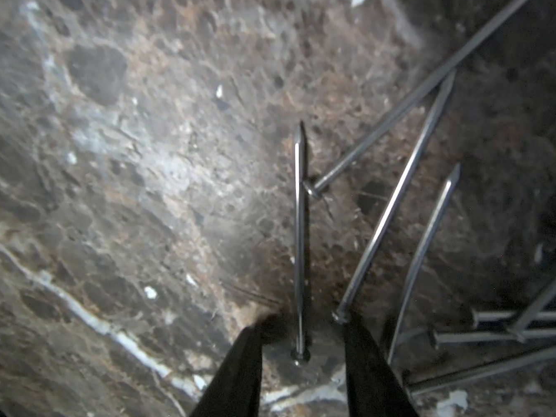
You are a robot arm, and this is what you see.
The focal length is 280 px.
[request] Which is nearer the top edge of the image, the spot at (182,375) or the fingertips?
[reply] the fingertips
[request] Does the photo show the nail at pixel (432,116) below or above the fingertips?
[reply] above
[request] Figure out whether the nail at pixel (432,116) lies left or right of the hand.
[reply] right
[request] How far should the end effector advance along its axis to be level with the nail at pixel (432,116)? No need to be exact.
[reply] roughly 1 cm
